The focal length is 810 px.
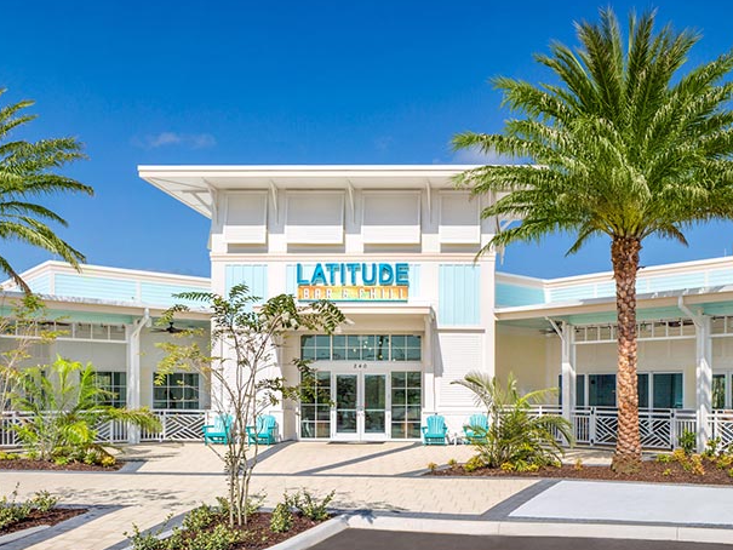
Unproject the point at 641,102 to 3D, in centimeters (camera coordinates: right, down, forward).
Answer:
(515, -323, 1524)

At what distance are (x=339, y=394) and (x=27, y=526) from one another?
43.7 ft

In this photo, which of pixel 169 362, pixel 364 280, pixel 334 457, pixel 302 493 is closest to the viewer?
pixel 169 362

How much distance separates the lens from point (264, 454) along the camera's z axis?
1959 centimetres

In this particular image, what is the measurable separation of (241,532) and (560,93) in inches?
418

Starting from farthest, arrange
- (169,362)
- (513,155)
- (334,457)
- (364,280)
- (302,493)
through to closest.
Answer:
(364,280) > (334,457) > (513,155) > (302,493) > (169,362)

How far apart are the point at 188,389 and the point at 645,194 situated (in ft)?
55.6

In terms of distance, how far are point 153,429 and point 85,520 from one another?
7.34 m

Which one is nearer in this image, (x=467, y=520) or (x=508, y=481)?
(x=467, y=520)

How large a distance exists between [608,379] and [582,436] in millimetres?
3686

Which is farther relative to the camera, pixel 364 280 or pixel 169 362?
pixel 364 280

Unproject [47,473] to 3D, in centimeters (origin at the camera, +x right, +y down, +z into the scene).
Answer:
(-633, 394, 1610)

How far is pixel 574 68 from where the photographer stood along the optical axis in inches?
613

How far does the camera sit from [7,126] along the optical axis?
17.6m

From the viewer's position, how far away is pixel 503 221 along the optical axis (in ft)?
79.8

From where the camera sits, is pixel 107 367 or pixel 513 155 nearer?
pixel 513 155

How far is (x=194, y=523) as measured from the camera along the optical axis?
9503 millimetres

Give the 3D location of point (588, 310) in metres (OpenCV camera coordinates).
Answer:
(5.66, 0.91, 20.70)

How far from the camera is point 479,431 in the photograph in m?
16.5

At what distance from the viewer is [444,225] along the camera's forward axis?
22.8 metres

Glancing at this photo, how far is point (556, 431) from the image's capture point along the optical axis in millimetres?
21977

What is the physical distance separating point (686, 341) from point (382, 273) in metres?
8.68

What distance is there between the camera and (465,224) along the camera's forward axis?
22.8 metres
